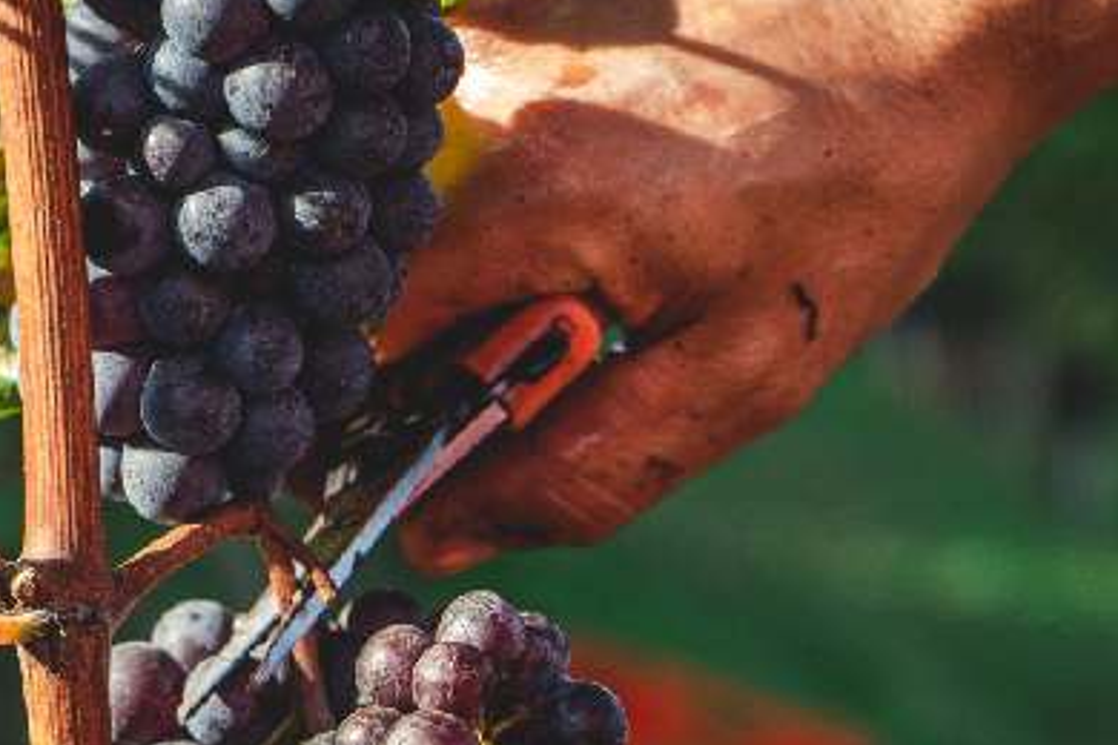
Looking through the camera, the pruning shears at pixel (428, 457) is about 53.0 centimetres away.
